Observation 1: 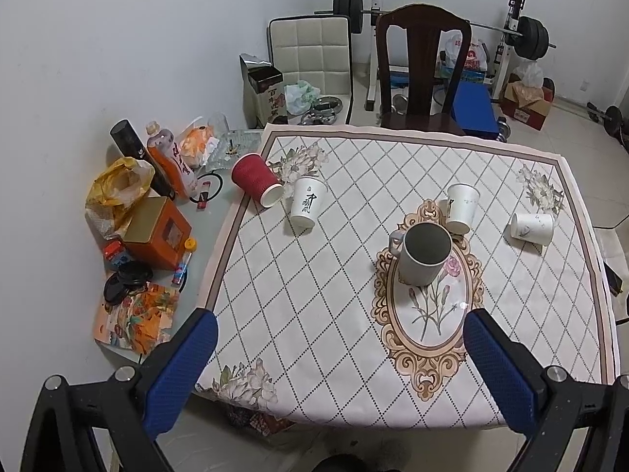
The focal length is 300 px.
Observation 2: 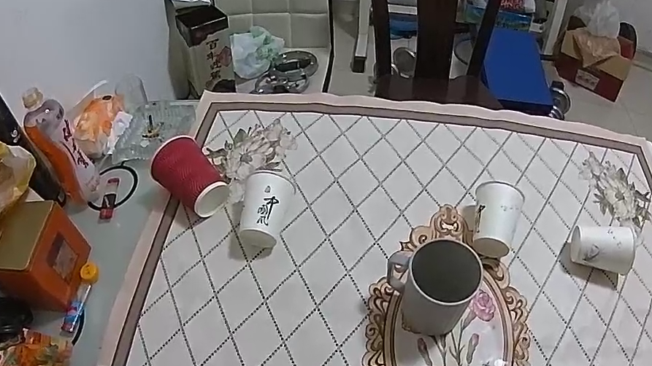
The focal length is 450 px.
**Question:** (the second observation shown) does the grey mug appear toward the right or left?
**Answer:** right

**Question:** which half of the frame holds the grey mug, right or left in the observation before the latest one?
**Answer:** right

